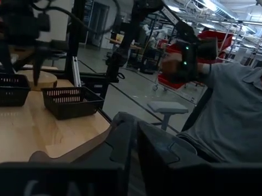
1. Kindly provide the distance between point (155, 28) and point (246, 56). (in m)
2.20
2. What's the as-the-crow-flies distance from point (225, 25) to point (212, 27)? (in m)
0.32
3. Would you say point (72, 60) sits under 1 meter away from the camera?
Yes
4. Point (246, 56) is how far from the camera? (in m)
4.26
